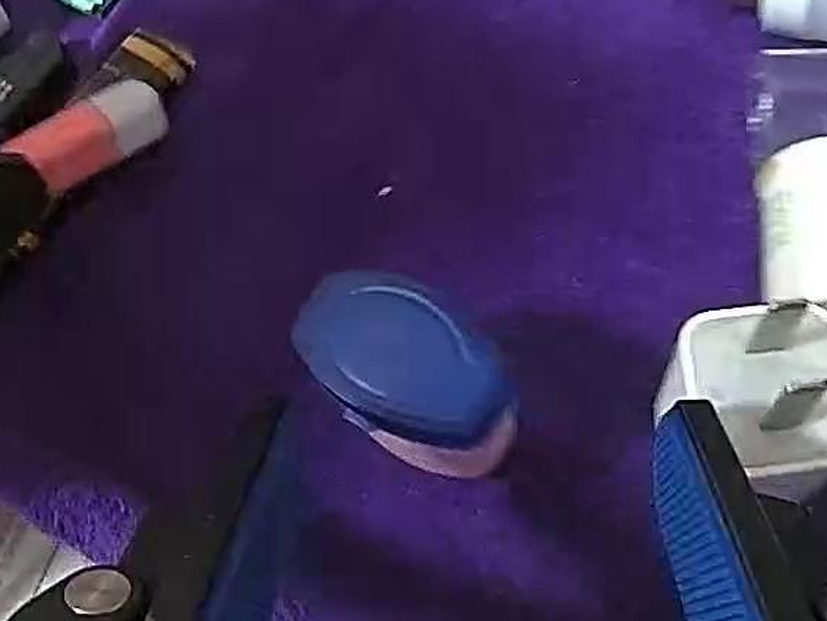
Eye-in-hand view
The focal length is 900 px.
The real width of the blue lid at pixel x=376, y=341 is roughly 21 mm.
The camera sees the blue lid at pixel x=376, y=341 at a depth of 135 mm.
